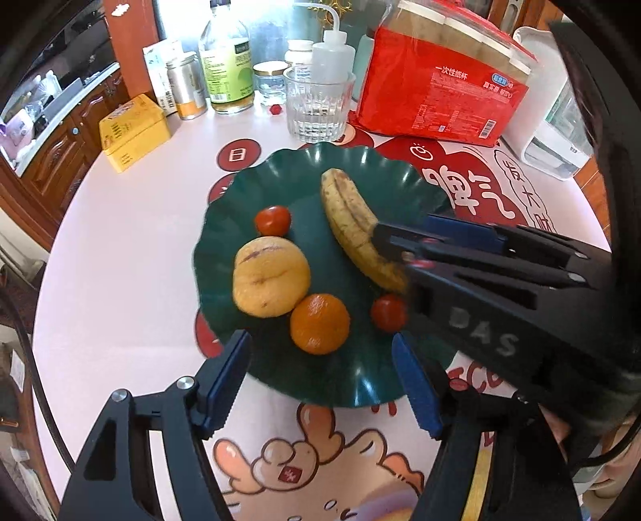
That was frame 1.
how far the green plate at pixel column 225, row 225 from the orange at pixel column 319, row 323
0.114 m
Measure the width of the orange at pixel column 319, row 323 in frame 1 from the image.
0.038 m
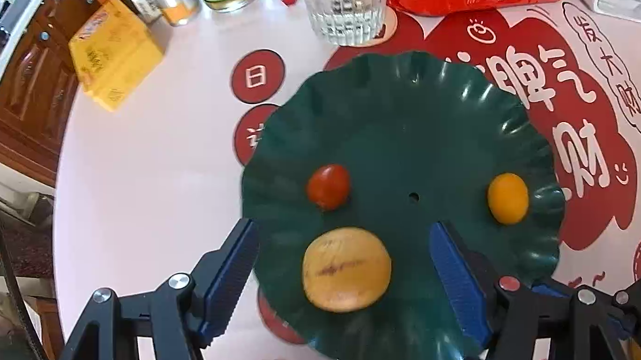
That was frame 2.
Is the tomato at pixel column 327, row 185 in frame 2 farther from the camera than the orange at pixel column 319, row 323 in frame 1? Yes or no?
yes
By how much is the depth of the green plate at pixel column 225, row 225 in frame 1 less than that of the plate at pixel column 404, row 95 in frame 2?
0.032 m
